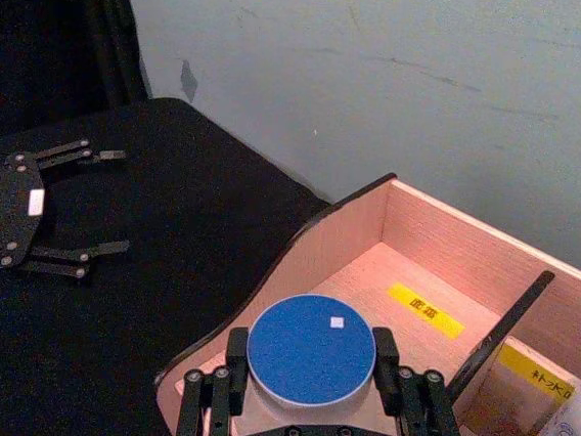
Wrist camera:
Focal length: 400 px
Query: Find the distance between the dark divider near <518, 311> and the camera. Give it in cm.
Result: Somewhere near 18.7 centimeters.
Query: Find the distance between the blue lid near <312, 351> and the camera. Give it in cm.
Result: Somewhere near 14.3 centimeters.
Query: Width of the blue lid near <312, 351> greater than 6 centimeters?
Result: No.
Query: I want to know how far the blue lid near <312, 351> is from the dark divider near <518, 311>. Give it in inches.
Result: The distance is about 4.3 inches.
